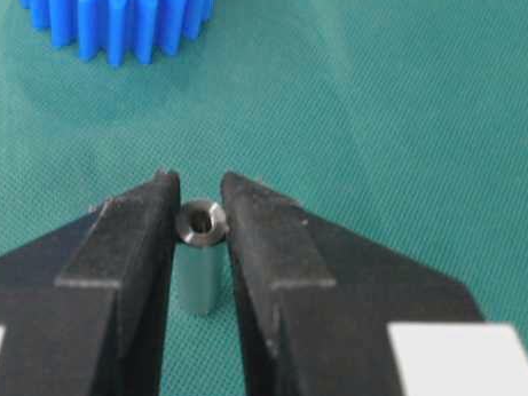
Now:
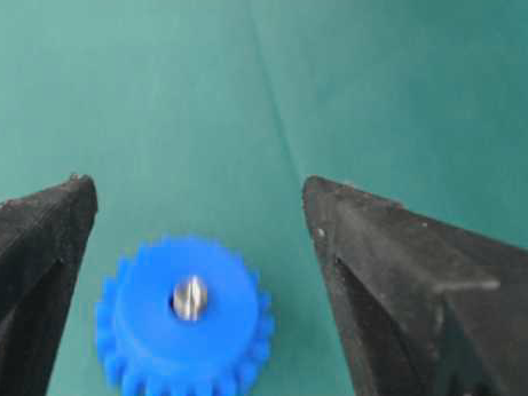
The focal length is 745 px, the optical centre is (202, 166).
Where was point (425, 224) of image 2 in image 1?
on the gripper
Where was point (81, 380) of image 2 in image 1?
[3, 19]
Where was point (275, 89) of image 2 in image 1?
out of view
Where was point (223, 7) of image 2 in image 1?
out of view
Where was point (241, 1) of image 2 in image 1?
out of view
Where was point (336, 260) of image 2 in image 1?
on the gripper
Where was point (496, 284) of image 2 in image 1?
on the gripper
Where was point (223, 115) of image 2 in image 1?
out of view
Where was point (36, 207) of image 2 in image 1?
on the gripper
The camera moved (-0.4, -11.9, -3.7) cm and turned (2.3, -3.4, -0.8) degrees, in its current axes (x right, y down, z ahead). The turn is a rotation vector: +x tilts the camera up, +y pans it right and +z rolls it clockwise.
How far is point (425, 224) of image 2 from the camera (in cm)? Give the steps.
Same point in image 1: it moves with the camera, so can't triangulate
Estimated depth ≈ 10.8 cm
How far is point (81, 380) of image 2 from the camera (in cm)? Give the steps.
Same point in image 1: (3, 19)
Lens distortion: small
Corrected for the turn = (3, 19) rotated by (-2.3, 3.4, 0.8) degrees = (53, 49)
Shift in y = 49 - 380 = -331 px
Pixels from centre = 49 - 166 = -117 px
Depth = (focal length × move down - pixels from centre × move ahead) / shift = (745 × (-11.9) - (-117) × (-3.7)) / (-331) = (-8865.5 - 432.9) / (-331) = -9298.4 / (-331) = 28.1 cm
